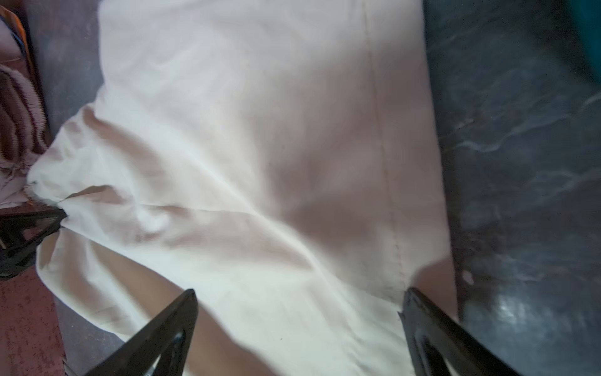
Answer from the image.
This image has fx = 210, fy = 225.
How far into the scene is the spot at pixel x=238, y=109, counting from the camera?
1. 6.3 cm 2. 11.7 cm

2

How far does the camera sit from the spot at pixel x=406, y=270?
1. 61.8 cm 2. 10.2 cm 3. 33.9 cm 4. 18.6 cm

2

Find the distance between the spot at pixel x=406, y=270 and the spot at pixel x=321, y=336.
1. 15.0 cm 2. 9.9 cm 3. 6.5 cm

3

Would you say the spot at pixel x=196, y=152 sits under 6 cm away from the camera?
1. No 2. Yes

1

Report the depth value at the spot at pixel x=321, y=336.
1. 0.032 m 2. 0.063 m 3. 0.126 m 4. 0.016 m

3

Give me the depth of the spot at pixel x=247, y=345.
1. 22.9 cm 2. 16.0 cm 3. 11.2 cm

2

